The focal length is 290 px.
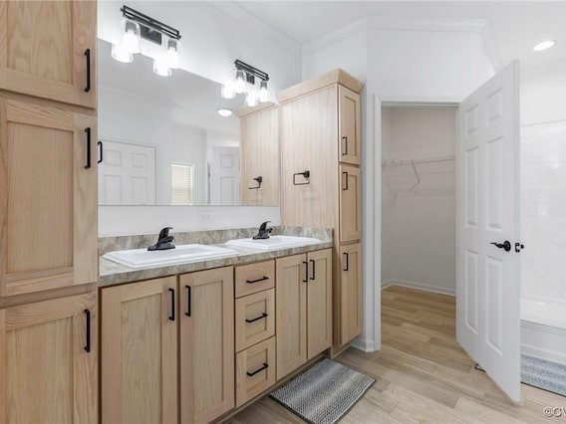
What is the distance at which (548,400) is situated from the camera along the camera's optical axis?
1.68 metres

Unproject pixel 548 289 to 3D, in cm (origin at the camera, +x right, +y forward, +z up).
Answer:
(267, 286, -78)

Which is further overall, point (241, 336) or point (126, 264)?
point (241, 336)

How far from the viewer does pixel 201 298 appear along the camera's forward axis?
4.38 ft

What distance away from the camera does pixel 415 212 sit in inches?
156

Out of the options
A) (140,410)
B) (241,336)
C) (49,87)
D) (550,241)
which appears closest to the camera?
(49,87)

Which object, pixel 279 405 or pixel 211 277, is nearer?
pixel 211 277

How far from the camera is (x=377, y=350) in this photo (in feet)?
7.62

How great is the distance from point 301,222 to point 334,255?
0.39 m

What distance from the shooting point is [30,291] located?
88 centimetres

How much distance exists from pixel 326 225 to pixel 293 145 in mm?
725

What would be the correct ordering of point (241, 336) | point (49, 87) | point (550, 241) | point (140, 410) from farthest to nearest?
1. point (550, 241)
2. point (241, 336)
3. point (140, 410)
4. point (49, 87)

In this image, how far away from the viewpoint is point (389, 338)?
2514mm

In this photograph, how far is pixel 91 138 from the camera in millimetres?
986

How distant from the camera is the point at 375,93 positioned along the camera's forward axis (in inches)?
91.8

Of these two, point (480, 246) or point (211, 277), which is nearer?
point (211, 277)

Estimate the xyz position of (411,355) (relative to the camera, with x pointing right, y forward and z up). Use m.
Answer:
(0.99, 2.22, -1.11)

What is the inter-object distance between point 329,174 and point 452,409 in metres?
1.62

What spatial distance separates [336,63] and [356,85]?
0.44 m

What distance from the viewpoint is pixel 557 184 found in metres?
2.81

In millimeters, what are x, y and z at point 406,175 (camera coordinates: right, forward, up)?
(1741, 4045, 514)

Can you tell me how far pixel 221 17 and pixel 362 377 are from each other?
9.02 ft

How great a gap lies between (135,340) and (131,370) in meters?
0.11
